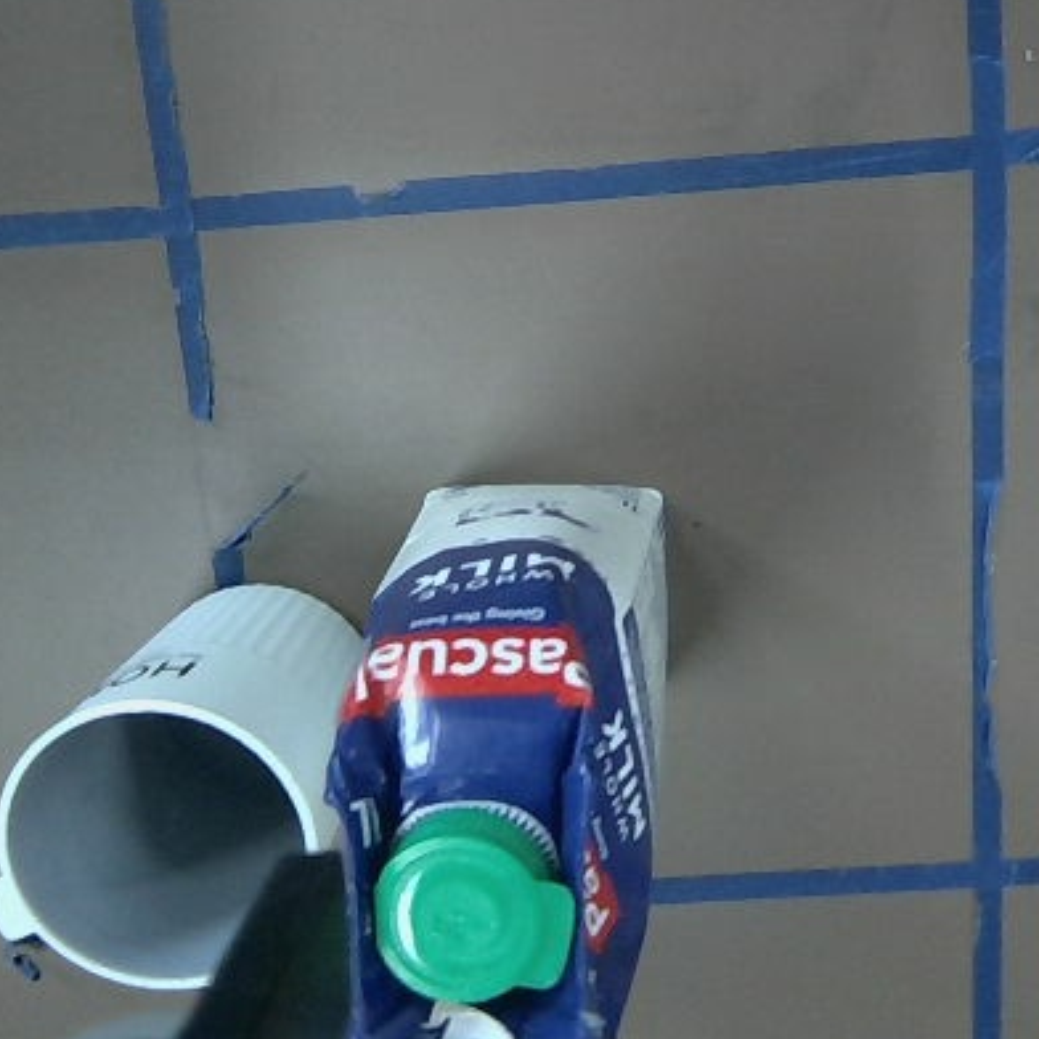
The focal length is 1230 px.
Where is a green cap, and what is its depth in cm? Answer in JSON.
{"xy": [473, 923], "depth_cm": 20.6}
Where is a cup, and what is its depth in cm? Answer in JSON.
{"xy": [149, 812], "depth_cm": 37.6}
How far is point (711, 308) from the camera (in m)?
0.38
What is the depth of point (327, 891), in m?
0.14
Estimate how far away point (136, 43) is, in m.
0.36
